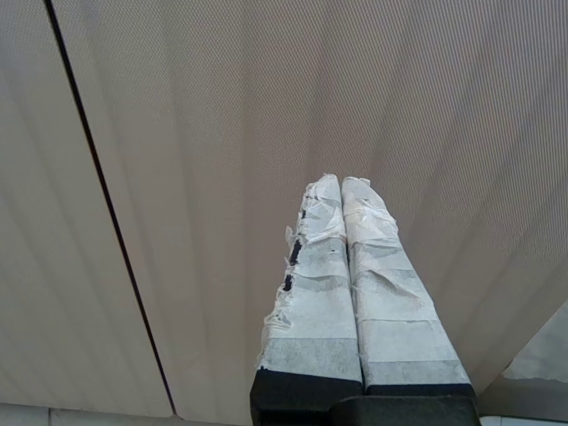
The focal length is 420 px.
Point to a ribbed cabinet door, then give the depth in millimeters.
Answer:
[407,109], 260 millimeters

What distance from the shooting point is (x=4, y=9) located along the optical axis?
24.3cm

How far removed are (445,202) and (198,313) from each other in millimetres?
262

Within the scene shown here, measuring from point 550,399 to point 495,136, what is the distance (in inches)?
17.25

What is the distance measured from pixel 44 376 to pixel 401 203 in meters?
0.535

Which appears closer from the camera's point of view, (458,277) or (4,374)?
(458,277)

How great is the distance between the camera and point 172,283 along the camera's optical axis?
1.311 feet

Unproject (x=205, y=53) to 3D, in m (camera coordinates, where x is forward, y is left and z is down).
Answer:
(0.248, 0.045, -0.093)

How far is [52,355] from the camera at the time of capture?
526 mm

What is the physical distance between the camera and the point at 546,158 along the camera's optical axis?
0.904ft

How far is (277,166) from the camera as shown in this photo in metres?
0.298

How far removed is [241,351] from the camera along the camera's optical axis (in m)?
0.476

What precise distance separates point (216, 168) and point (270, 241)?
0.266ft

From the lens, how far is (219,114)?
0.274m

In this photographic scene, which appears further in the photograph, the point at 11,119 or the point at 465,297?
the point at 465,297

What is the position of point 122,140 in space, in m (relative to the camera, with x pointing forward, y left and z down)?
(0.295, 0.110, -0.050)

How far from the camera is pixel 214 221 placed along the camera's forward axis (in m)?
0.340

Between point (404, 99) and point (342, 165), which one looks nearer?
point (404, 99)
